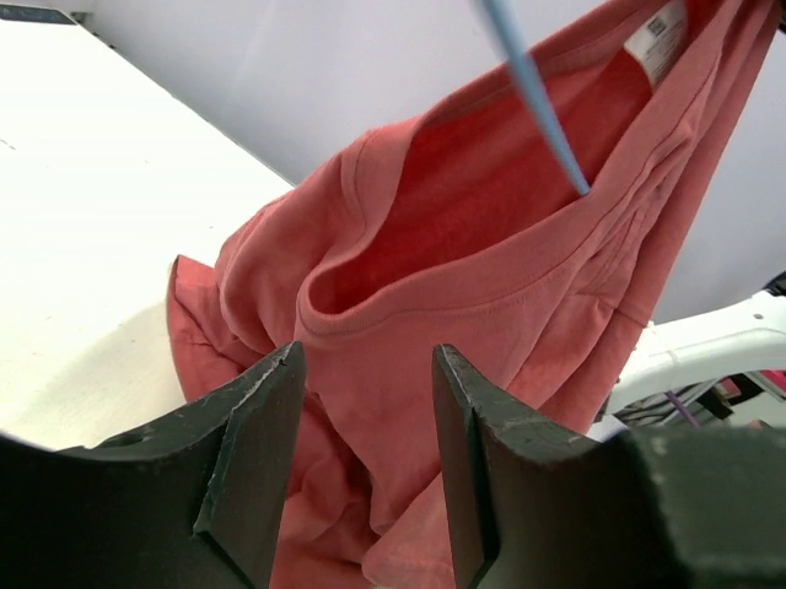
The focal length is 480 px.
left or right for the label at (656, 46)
Right.
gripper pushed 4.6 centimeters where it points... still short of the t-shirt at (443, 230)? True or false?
True.
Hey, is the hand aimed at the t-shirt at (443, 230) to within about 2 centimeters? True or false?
False.
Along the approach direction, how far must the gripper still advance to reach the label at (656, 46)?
4.3 inches.
